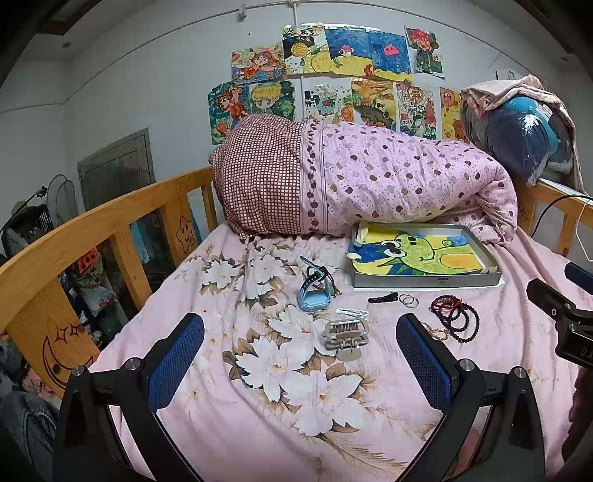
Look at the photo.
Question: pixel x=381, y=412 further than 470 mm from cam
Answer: no

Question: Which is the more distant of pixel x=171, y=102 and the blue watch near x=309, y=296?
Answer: Pixel x=171, y=102 is the farther one.

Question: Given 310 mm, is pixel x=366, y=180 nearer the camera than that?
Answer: no

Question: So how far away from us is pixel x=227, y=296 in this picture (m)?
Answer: Pixel x=227, y=296 sits about 0.407 m away.

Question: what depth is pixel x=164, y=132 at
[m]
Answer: Roughly 1.111 m.

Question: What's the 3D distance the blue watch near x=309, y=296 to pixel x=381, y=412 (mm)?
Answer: My estimate is 237 mm.

